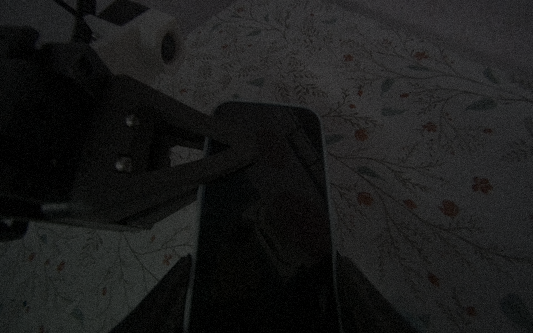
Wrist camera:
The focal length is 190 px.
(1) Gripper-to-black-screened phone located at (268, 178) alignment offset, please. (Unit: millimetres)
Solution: For a straight-on approach to the black-screened phone located at (268, 178), shift the end effector 3 mm to the right and 33 mm up.
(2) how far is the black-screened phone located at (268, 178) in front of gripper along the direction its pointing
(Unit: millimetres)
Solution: The fingertips would draw level with the black-screened phone located at (268, 178) after a forward move of 27 mm.
